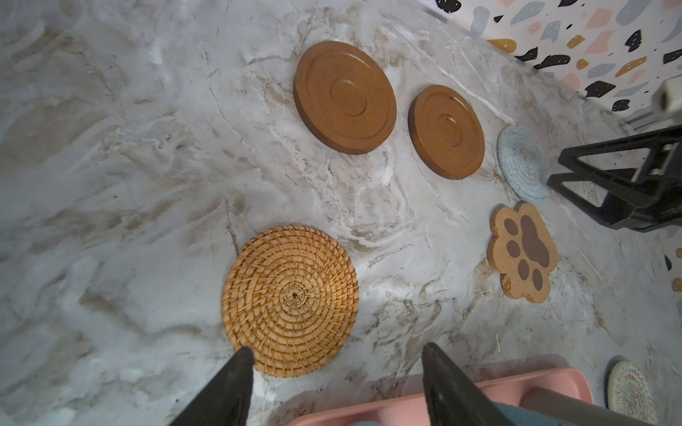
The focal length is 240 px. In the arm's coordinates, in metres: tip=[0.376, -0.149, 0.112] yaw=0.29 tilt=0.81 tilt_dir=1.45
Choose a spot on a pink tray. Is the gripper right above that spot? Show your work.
Pink tray: pixel (396, 411)
Spot straight below the gripper: (288, 324)
Offset right in the image ≈ 0.095 m
Offset up in the image ≈ -0.069 m
Image right, in the arm's axes = (cos(yaw), sin(yaw)) = (cos(0.29), sin(0.29)) = (0.958, 0.286)
Image up, in the arm's axes = (-sin(yaw), cos(yaw)) = (-0.286, 0.958)
Move = offset right × image right + offset up × image up = 0.095 × (0.958, 0.286) + (-0.069) × (-0.286, 0.958) = (0.111, -0.039) m
New position = tip + move = (0.376, -0.149) + (0.111, -0.039) = (0.487, -0.188) m
Length of the move = √(0.111² + (-0.039)²) = 0.118 m
Lined up (within 0.02 m)? 0.118 ≥ 0.02, so no
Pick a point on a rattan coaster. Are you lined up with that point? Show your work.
Rattan coaster: pixel (290, 293)
Spot straight below the gripper: (288, 324)
Offset right in the image ≈ 0.000 m
Offset up in the image ≈ 0.021 m
Image right, in the arm's axes = (cos(yaw), sin(yaw)) = (cos(0.29), sin(0.29)) = (0.958, 0.286)
Image up, in the arm's axes = (-sin(yaw), cos(yaw)) = (-0.286, 0.958)
Move = offset right × image right + offset up × image up = 0.000 × (0.958, 0.286) + 0.021 × (-0.286, 0.958) = (-0.006, 0.020) m
New position = tip + move = (0.376, -0.149) + (-0.006, 0.020) = (0.370, -0.129) m
Length of the move = √((-0.006)² + 0.020²) = 0.021 m
Lined up (within 0.02 m)? 0.021 ≥ 0.02, so no
